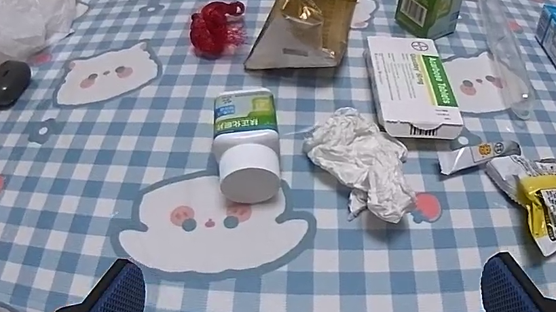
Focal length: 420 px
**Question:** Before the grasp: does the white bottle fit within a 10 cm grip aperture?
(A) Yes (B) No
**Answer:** (A) Yes

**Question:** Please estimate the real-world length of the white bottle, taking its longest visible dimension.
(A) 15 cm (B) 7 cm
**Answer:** (B) 7 cm

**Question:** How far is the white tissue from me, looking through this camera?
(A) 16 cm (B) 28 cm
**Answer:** (B) 28 cm

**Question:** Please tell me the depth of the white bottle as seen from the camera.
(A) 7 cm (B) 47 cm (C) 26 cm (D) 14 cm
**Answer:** (C) 26 cm

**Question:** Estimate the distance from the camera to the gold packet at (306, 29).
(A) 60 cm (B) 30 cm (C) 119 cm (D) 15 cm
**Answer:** (B) 30 cm

